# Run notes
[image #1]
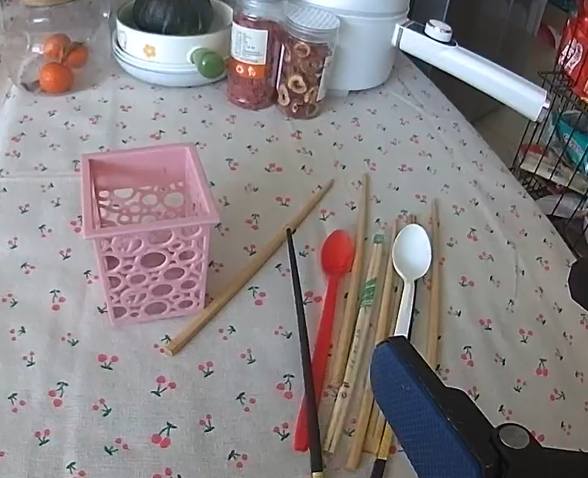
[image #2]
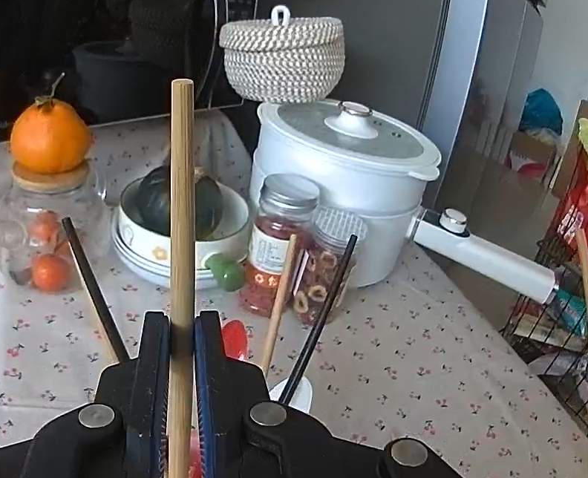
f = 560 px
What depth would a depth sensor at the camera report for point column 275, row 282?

47.5 centimetres

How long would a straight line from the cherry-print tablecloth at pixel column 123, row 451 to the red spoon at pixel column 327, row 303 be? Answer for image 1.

18.2 centimetres

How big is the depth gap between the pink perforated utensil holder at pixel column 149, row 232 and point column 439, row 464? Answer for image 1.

16.6 centimetres

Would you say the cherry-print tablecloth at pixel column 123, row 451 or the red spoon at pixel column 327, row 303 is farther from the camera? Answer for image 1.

The red spoon

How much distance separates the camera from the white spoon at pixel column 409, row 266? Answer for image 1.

37.9 centimetres

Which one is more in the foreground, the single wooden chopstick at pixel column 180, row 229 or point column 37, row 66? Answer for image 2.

The single wooden chopstick at pixel column 180, row 229

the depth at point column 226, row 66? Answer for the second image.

57.1 centimetres

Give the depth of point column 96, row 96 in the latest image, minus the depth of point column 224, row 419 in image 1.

25.3 centimetres

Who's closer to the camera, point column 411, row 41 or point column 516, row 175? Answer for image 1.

Point column 411, row 41

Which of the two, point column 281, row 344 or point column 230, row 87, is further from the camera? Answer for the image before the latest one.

Point column 230, row 87

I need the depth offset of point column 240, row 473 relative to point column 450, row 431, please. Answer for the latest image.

-35.2 centimetres

